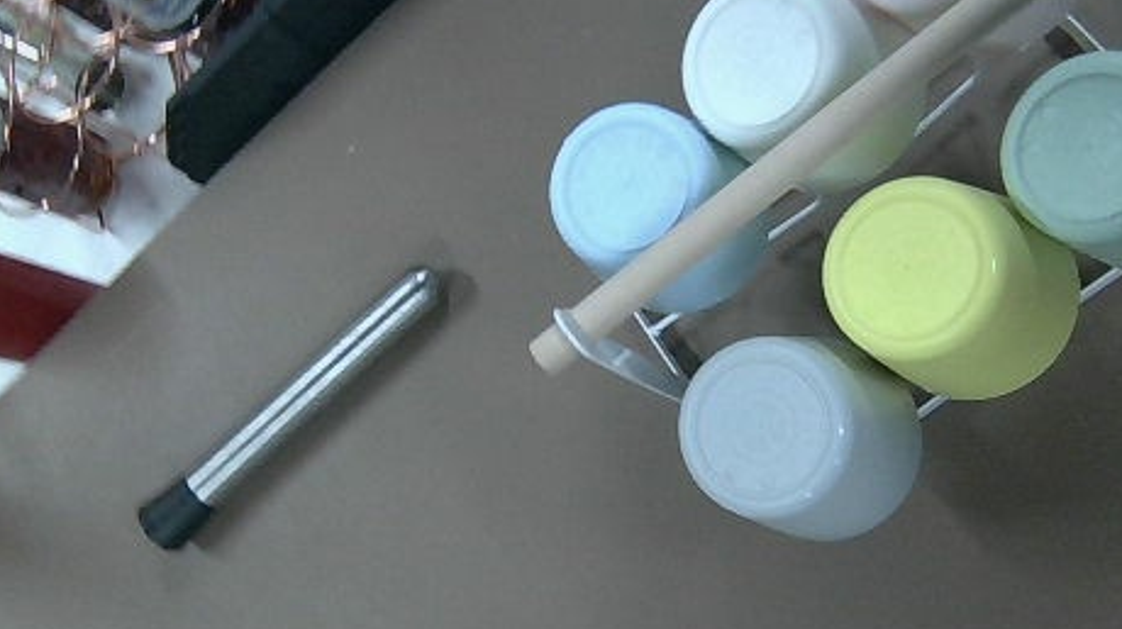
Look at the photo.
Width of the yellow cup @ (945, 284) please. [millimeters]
81 mm
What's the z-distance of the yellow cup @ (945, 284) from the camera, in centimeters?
34.1 cm
